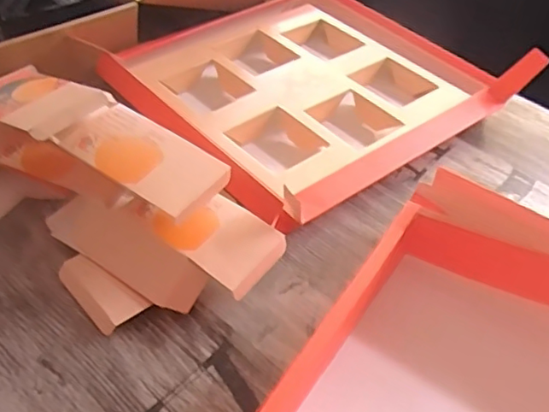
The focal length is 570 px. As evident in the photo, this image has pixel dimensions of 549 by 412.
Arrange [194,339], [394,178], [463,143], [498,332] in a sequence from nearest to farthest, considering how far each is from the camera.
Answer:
1. [194,339]
2. [498,332]
3. [394,178]
4. [463,143]

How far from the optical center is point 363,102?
0.759 m

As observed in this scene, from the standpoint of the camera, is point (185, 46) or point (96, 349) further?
point (185, 46)

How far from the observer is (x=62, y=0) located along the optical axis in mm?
731

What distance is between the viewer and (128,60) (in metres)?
0.708

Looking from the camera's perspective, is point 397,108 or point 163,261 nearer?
point 163,261

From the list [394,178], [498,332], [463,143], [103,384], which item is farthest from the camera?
[463,143]

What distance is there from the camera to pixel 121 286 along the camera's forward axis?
48.8 centimetres

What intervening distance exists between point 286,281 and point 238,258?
69 millimetres

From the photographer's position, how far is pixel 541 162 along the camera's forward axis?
2.485ft

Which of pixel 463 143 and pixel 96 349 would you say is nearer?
pixel 96 349

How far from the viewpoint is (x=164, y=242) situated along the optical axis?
0.500 meters

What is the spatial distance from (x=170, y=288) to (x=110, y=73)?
0.328 meters

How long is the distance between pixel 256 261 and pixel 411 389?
0.180 m

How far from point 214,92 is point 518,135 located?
15.55 inches

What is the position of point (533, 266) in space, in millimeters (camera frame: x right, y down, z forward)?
(234, 57, 564)

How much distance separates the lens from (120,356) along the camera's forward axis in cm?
46.7

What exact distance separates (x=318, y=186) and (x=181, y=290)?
0.191 metres

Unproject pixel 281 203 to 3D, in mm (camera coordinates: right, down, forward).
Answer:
(5, -2, 562)

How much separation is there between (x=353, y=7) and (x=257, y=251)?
0.554 meters

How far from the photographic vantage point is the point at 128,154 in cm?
49.9

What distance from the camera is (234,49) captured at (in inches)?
32.11

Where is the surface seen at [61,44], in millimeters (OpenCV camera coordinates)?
(-252, -191, 658)
